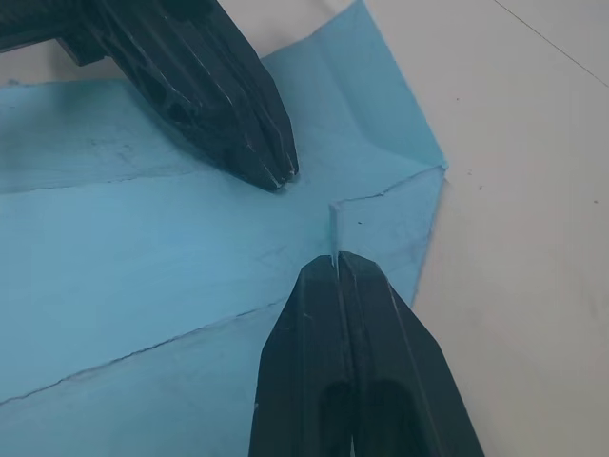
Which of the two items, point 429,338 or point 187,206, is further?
point 187,206

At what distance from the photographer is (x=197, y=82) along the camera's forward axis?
0.097 m

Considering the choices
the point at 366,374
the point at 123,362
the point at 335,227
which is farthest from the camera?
the point at 335,227

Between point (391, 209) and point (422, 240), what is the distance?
0.045 feet

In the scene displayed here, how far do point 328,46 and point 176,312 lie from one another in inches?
4.55

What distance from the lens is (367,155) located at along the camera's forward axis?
0.430 ft

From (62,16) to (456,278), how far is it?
13.5 cm

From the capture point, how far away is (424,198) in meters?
0.125

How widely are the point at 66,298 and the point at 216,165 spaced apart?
5.4cm

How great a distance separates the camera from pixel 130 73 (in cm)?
10.2

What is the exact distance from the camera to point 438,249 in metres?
0.117

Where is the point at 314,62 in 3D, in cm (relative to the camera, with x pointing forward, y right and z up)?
(14.5, 0.4, 6.4)

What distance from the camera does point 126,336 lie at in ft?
0.277

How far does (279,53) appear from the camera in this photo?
145 millimetres

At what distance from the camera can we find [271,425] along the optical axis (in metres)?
0.054

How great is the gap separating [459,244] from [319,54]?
0.294 feet

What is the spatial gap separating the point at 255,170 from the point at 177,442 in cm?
6.9

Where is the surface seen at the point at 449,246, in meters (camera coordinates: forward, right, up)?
(0.119, 0.046, -0.006)

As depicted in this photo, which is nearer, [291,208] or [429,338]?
[429,338]

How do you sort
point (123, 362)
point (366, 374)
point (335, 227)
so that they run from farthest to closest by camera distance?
point (335, 227) > point (123, 362) > point (366, 374)

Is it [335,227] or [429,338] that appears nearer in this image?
[429,338]

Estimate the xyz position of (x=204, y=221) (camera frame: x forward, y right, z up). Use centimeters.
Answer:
(10.6, -2.9, 0.1)

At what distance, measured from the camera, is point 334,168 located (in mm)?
124
